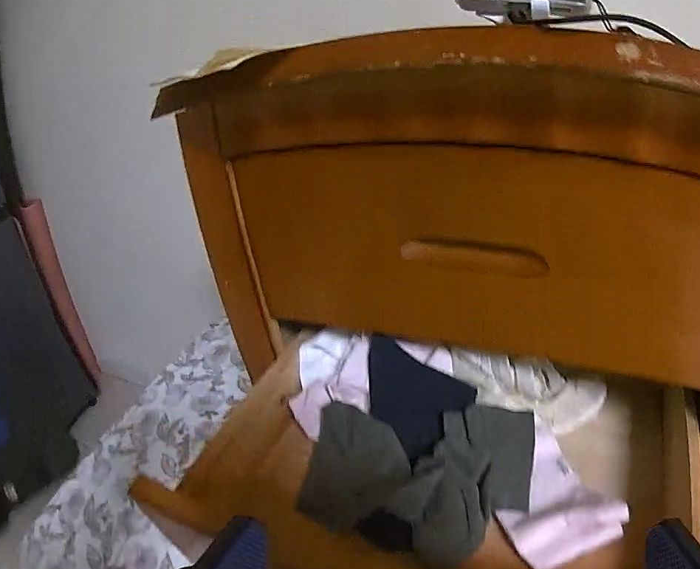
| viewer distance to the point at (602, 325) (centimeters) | 26.5 |
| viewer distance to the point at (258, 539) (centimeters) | 10.2 |
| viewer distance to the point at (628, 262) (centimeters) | 23.7 |
